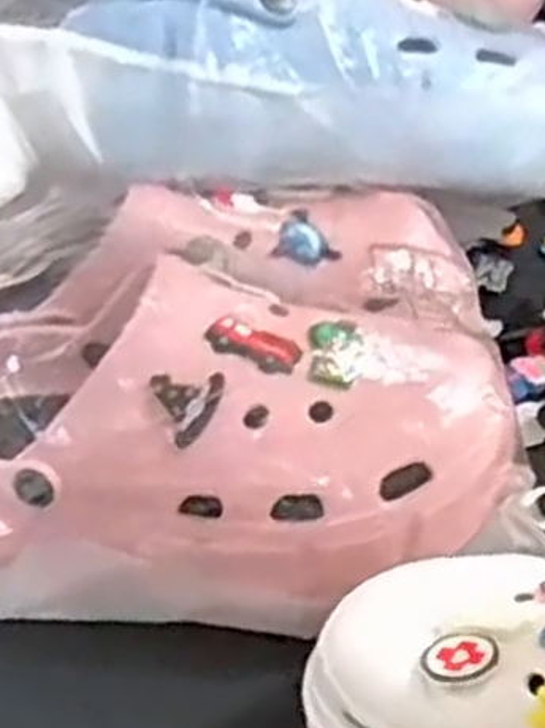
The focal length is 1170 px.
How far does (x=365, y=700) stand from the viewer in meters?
0.35

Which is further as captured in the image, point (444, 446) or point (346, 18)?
point (346, 18)

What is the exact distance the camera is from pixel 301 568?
1.418ft

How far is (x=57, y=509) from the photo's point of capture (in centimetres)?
44.5

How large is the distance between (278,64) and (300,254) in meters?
0.08

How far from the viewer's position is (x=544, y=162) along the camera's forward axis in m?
0.56

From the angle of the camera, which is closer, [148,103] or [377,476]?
[377,476]

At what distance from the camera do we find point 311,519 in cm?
42.3

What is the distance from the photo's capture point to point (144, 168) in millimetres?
520

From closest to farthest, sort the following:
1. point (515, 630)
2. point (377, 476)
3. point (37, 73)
point (515, 630) < point (377, 476) < point (37, 73)

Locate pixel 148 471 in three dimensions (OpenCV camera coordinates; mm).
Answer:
(-46, 40, 433)

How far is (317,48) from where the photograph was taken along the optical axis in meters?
0.53

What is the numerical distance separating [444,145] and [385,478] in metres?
0.19

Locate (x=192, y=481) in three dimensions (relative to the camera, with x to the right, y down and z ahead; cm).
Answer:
(-2.9, 4.3, 43.1)

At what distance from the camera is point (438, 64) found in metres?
0.55

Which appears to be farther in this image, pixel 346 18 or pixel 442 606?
pixel 346 18

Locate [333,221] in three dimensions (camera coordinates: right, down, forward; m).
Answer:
(0.027, -0.060, 0.524)

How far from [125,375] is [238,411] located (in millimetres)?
42

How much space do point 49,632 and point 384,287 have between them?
0.654 feet

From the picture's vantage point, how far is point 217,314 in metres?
0.46

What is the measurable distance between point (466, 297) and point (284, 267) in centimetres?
8.4

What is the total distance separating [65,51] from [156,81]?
1.46 inches

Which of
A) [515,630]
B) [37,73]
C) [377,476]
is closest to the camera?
[515,630]
